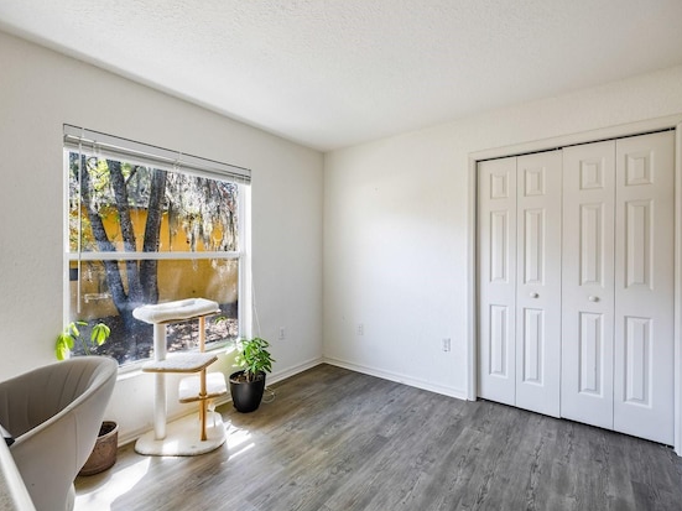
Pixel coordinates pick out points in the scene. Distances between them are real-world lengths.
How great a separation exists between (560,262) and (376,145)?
2.03 metres

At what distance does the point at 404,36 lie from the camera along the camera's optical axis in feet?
6.00

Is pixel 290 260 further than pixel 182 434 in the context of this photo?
Yes

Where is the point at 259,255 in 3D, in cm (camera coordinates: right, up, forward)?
(-79, 0, 324)

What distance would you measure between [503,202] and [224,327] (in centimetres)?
266

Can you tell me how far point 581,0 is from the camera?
157 centimetres

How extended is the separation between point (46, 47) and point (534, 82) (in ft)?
10.1

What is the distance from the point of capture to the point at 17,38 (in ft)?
6.10

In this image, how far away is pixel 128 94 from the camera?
2.30 metres

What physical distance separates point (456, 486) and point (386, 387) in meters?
1.38

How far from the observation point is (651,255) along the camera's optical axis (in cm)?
224

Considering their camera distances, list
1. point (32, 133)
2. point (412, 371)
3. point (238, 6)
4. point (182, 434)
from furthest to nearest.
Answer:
point (412, 371), point (182, 434), point (32, 133), point (238, 6)

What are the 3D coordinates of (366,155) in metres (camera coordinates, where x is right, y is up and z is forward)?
(0.28, 1.09, 3.61)

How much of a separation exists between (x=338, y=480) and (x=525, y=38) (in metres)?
2.71

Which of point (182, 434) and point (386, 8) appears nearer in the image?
point (386, 8)

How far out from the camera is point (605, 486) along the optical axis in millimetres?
1864

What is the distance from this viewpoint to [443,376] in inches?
122

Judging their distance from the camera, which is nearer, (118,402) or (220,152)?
(118,402)

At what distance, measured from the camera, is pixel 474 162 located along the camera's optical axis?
292 cm

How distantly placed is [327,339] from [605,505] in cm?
272

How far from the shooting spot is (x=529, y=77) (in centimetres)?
226

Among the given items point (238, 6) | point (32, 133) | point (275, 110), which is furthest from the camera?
point (275, 110)

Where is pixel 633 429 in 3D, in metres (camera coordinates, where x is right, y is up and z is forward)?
(2.01, -1.20, 2.31)
